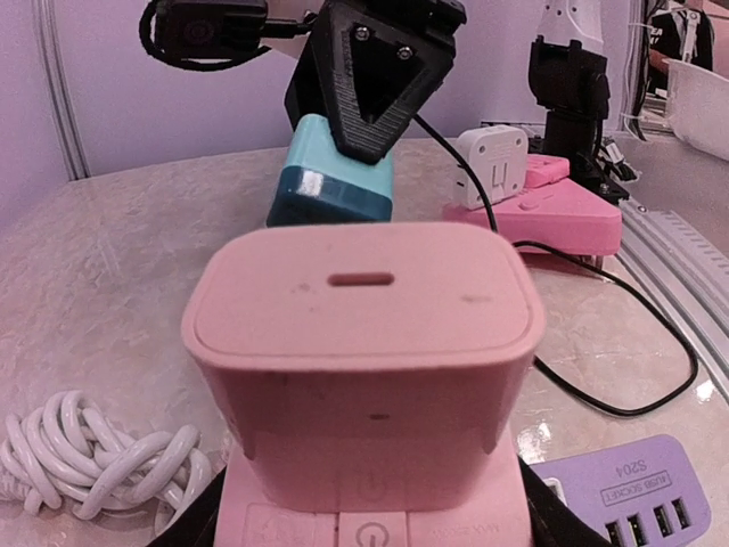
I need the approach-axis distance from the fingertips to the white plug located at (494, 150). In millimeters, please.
That'd be 209 millimeters.
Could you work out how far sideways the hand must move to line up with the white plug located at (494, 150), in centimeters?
Roughly 8.9 centimeters right for the white plug located at (494, 150).
